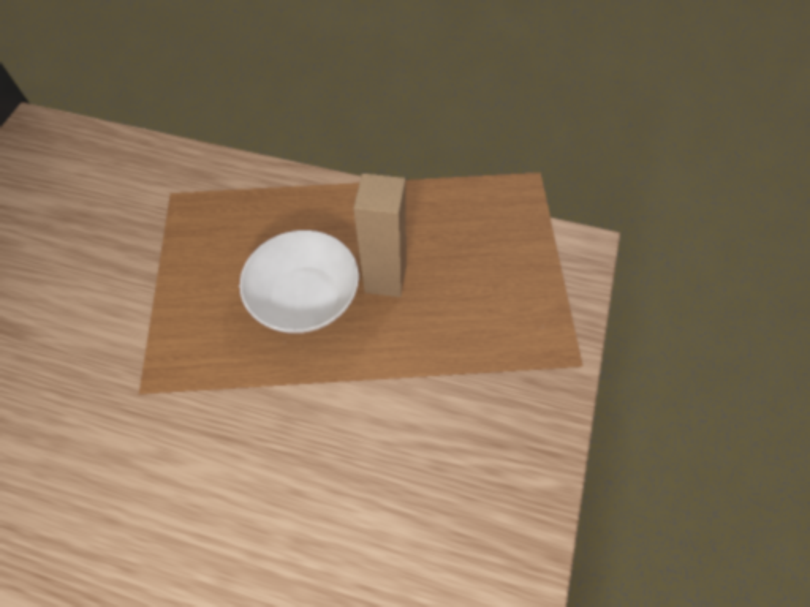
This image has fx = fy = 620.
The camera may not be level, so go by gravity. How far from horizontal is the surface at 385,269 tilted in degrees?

90

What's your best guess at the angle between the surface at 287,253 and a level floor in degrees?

53

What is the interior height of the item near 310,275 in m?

0.042

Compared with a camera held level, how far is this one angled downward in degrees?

61

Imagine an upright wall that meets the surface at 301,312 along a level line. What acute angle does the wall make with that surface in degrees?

90

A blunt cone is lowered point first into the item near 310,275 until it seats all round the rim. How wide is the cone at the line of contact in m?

0.146

